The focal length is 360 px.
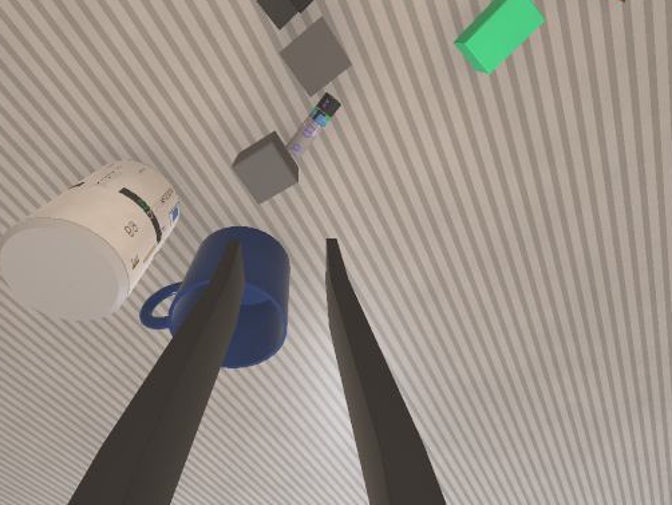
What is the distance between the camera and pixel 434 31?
0.797 ft

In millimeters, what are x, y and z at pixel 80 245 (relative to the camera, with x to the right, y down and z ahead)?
(-142, -4, 186)

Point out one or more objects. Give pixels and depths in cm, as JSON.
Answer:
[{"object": "block", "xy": [267, 168], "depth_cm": 24.8}, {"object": "mug", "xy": [255, 310], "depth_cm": 34.5}, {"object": "can", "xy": [90, 241], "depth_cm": 18.6}, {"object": "battery", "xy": [313, 125], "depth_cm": 25.5}]

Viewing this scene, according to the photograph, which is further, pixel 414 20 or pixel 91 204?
pixel 414 20

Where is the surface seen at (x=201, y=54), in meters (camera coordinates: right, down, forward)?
(-0.096, -0.140, 0.235)

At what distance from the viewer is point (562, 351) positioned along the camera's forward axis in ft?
1.400

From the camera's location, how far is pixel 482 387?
0.451 m

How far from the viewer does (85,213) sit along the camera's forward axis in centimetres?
19.2

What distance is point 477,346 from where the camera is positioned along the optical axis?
41.3 cm

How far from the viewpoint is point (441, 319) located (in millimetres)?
388

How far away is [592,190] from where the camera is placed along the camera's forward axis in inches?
12.66

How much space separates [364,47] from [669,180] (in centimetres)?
28.1

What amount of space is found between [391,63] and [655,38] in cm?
18.2

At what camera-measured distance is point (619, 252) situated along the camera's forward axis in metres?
0.359

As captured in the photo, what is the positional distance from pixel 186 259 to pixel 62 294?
0.125 meters

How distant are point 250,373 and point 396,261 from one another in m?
0.211
